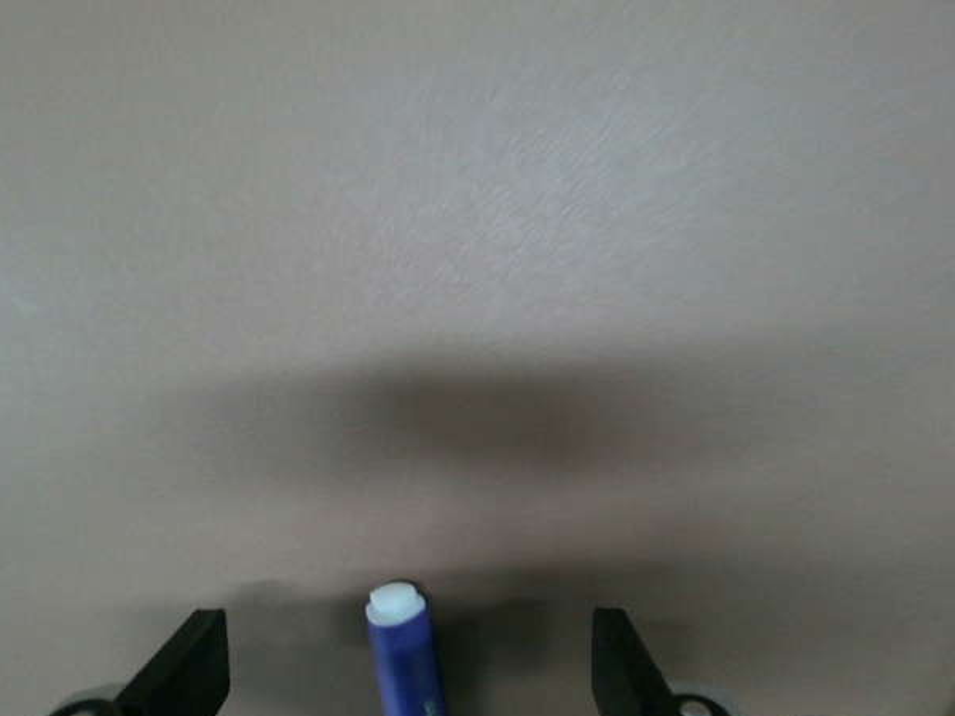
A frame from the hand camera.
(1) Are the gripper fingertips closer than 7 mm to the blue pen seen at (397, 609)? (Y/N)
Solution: N
